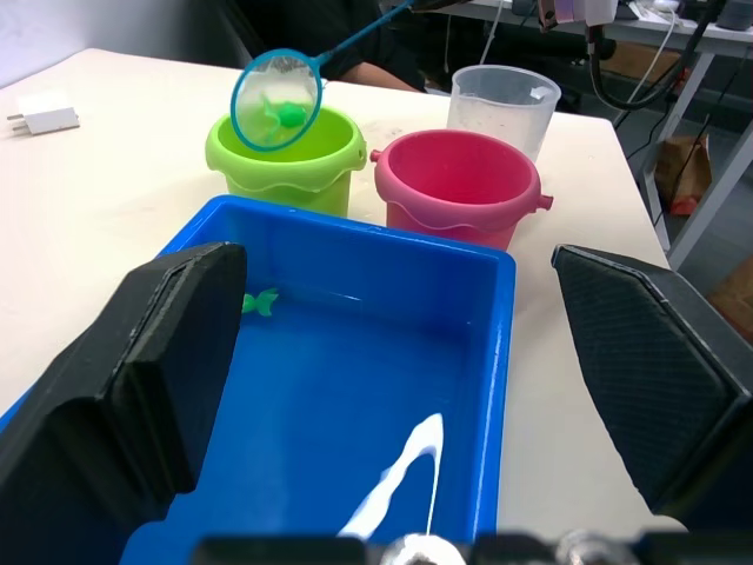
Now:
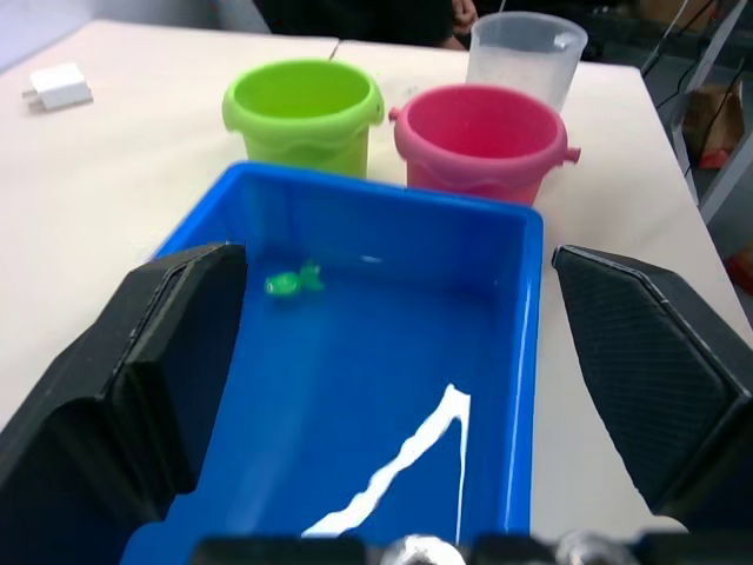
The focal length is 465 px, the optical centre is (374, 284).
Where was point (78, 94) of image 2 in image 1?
[65, 120]
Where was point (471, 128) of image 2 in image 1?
[449, 172]
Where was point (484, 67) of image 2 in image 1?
[463, 115]
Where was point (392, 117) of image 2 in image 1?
[373, 158]
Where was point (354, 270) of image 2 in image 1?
[331, 306]
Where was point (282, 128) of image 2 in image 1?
[266, 166]
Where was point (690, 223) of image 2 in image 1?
hidden
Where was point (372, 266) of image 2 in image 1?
[349, 303]
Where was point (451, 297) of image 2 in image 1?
[425, 336]
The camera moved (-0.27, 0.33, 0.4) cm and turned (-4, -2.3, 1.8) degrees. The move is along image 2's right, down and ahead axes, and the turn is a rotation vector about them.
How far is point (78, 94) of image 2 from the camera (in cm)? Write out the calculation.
Match in image 1: (65, 120)
Lens distortion: small
Corrected for the turn = (65, 120) rotated by (4, 2.3, -1.8) degrees = (78, 97)
Disparity in y = 97 - 94 = 3 px, too small to triangulate
Depth ~ 50.0 cm
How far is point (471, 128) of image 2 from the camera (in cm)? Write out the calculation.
Match in image 1: (449, 172)
Lens distortion: small
Corrected for the turn = (449, 172) rotated by (4, 2.3, -1.8) degrees = (466, 133)
Disparity in x = 466 - 471 = -5 px, too small to triangulate
Depth ~ 34.3 cm
